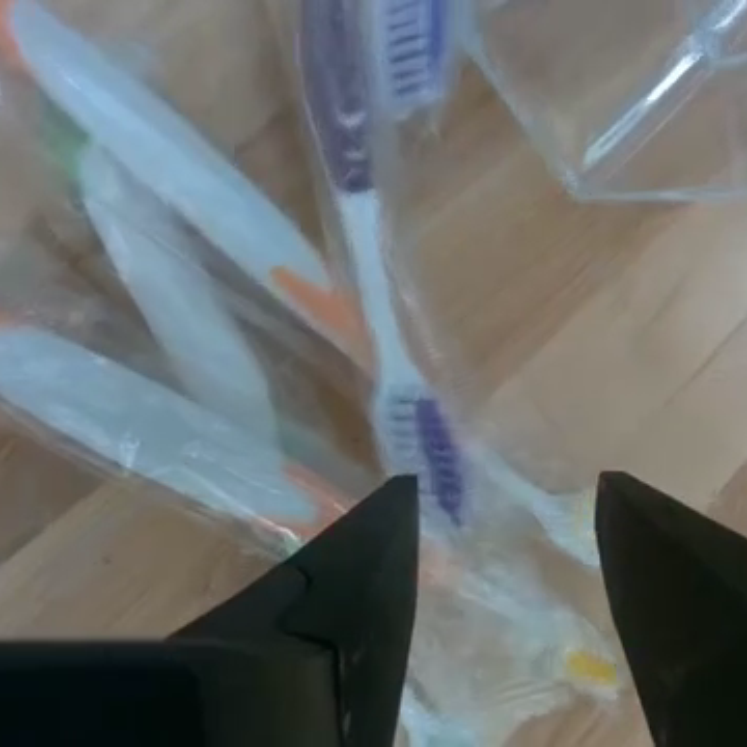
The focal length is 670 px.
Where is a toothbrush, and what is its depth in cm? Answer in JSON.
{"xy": [102, 96], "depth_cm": 10.6}
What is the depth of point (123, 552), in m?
0.122
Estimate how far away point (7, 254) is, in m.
0.104
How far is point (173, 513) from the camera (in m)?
0.125
